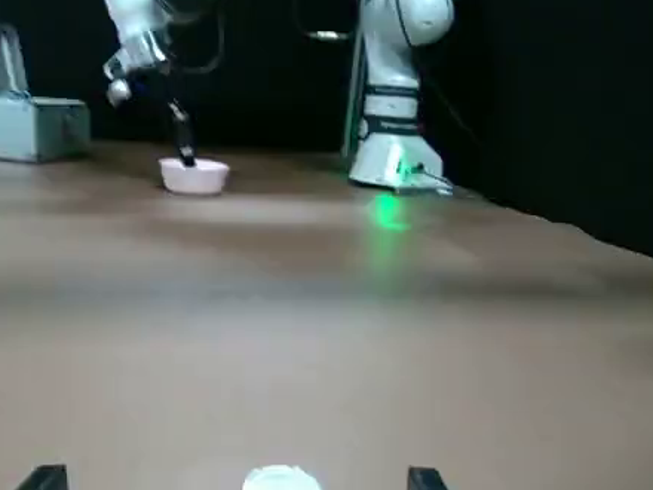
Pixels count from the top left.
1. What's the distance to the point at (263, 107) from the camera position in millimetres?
1812
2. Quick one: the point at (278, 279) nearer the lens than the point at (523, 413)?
Nope.
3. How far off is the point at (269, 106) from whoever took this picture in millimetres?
1816
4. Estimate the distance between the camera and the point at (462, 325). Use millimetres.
509
